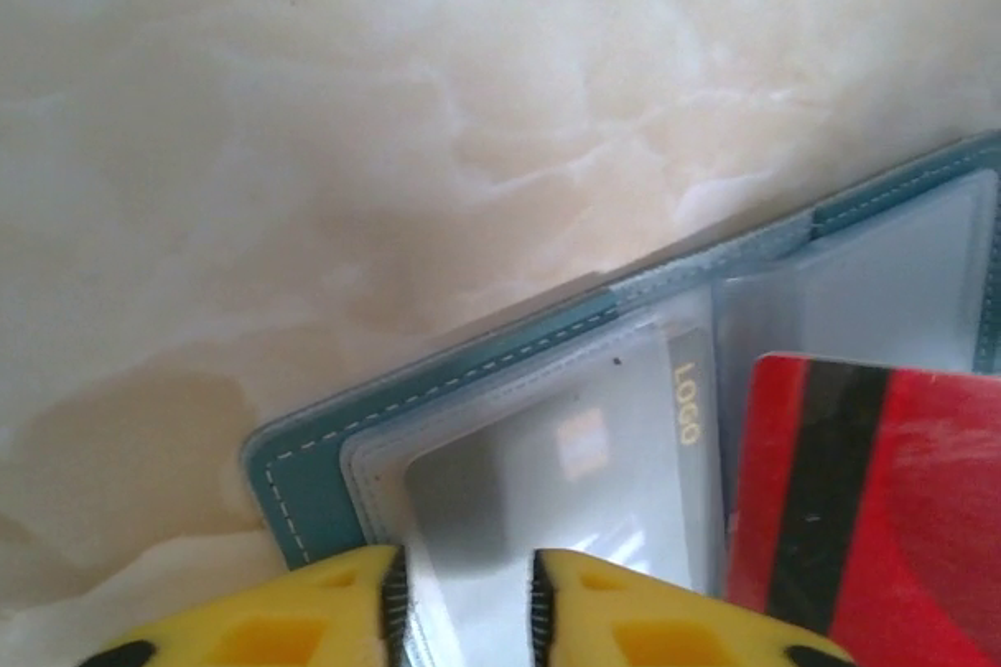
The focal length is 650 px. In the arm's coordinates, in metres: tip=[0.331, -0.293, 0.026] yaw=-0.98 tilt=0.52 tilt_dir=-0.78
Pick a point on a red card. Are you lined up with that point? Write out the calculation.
Red card: at (866, 542)
Spot straight below the gripper: (454, 560)
Gap right in the picture ≈ 0.047 m
Gap up in the picture ≈ 0.008 m
Picture right, in the arm's axes = (cos(yaw), sin(yaw)) = (cos(-0.98), sin(-0.98)) = (0.557, -0.830)
Picture up, in the arm's axes = (-sin(yaw), cos(yaw)) = (0.830, 0.557)
Move = gap right × picture right + gap up × picture up = 0.047 × (0.557, -0.830) + 0.008 × (0.830, 0.557) = (0.033, -0.035) m
Target = tip + move = (0.331, -0.293) + (0.033, -0.035) = (0.364, -0.328) m
Distance to move = √(0.033² + (-0.035)²) = 0.048 m
Lined up (within 0.02 m)? 0.048 ≥ 0.02, so no
